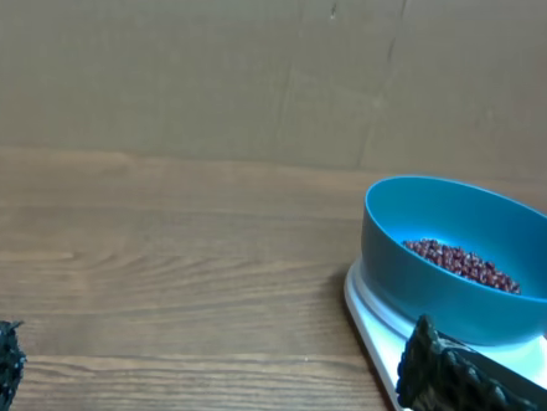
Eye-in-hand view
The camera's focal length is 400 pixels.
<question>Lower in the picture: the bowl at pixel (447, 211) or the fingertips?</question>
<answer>The fingertips are lower in the picture.</answer>
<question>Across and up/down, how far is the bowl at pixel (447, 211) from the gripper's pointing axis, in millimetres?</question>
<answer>The alignment correction needed for the bowl at pixel (447, 211) in the gripper's frame is 220 mm right and 106 mm down.</answer>
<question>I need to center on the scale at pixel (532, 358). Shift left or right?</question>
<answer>Looks like right.</answer>
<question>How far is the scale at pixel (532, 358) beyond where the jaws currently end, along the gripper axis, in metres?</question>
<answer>Approx. 0.150 m.</answer>
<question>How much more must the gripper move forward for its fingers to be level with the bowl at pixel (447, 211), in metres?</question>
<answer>0.272 m more.</answer>
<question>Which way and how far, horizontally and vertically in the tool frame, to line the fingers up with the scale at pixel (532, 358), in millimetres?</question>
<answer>It's 239 mm right and 167 mm down in the gripper's frame.</answer>
